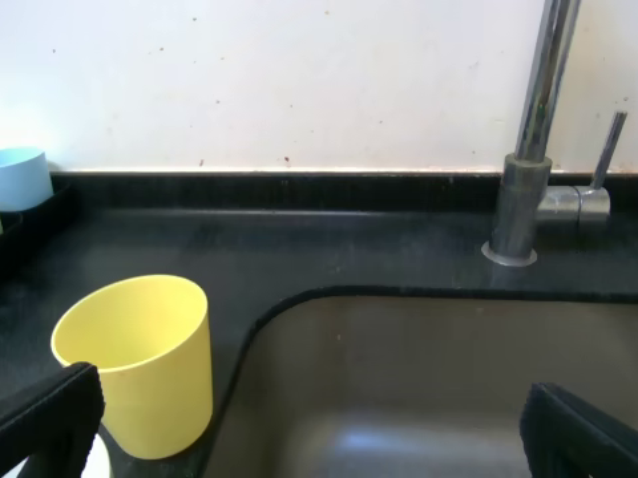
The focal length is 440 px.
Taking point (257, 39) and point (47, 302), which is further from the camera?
point (257, 39)

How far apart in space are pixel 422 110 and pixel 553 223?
0.168m

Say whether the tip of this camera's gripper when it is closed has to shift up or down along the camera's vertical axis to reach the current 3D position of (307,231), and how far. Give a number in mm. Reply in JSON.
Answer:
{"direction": "up", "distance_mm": 43}

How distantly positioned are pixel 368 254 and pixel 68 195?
0.350 m

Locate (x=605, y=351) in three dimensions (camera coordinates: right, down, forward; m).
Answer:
(0.246, 0.096, 0.374)

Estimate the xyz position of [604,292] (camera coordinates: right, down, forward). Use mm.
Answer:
(234, 44, 358)

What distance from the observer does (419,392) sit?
1.325 feet

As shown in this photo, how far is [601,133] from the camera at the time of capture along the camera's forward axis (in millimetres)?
453

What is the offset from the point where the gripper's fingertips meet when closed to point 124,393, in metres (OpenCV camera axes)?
(-0.092, 0.039, 0.108)

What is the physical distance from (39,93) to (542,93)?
0.505 m

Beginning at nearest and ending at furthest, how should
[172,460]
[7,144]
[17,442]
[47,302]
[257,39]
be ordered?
[17,442] < [172,460] < [47,302] < [257,39] < [7,144]

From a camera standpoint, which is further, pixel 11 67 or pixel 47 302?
pixel 11 67

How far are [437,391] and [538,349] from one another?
9.5cm

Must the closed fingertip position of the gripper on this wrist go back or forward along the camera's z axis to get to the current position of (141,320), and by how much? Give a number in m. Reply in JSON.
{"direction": "forward", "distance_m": 0.160}

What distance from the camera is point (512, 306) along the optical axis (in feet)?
1.202

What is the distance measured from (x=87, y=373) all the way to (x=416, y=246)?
36.8 cm

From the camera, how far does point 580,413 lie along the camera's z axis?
0.258 feet

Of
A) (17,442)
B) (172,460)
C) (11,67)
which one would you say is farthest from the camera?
(11,67)

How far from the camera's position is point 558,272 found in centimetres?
38.3

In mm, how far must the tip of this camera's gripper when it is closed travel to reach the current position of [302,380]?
291

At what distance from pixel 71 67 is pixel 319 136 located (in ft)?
0.903

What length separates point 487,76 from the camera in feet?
1.408

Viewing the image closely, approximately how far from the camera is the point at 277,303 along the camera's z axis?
0.359 m

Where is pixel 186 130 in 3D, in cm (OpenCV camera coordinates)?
(-14.7, -12.0, 48.2)

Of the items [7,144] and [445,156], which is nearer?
[445,156]

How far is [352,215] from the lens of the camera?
0.487 m

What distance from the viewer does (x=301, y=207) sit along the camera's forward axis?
0.498 m
